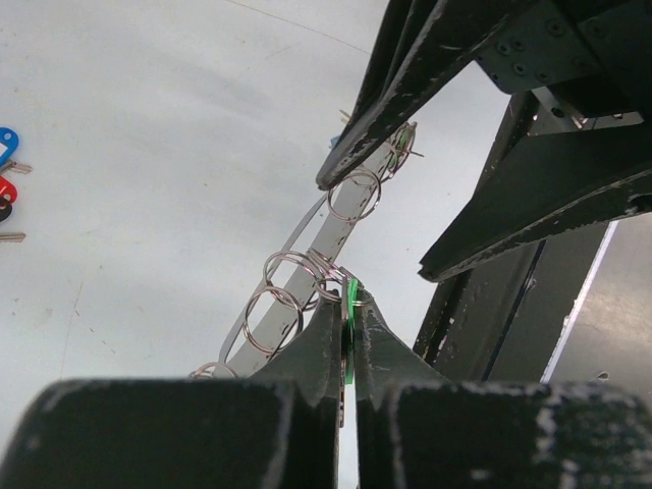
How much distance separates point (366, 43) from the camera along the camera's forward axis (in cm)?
38.7

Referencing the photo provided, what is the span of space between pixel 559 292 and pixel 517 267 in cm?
5.5

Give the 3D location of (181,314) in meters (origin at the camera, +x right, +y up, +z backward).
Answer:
(-0.131, -0.064, -0.412)

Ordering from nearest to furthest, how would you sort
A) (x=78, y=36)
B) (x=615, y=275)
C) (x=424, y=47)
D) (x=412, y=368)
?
1. (x=412, y=368)
2. (x=424, y=47)
3. (x=78, y=36)
4. (x=615, y=275)

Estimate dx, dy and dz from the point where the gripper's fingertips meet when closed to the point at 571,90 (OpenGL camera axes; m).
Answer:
(0.085, 0.078, -0.011)

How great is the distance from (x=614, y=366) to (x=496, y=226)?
41.1 centimetres

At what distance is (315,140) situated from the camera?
0.397 m

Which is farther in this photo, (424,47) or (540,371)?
(540,371)

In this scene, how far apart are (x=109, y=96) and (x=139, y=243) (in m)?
0.127

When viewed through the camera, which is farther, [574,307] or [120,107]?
[574,307]

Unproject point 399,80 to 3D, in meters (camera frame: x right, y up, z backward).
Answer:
(0.022, 0.048, -0.126)

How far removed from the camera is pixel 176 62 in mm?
379

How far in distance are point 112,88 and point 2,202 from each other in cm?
13.2

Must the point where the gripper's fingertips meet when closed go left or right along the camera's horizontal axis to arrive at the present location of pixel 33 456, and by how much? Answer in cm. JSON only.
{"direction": "left", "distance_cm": 3.0}

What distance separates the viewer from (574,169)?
141 millimetres

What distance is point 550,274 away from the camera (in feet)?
1.394

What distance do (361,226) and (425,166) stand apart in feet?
0.271

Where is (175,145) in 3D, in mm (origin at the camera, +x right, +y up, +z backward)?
(-129, 86, -389)

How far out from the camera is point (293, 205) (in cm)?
40.4

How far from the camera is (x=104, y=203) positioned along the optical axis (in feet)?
1.289

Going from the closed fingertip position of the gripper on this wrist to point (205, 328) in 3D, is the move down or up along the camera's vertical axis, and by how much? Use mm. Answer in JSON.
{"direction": "down", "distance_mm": 59}

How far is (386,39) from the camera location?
0.530ft

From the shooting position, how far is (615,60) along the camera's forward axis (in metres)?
0.122

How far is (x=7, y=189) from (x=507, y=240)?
408 mm

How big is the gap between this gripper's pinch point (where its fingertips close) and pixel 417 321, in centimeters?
29.8

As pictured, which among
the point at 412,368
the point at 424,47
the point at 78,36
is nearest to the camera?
the point at 412,368

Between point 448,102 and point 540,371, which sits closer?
point 448,102
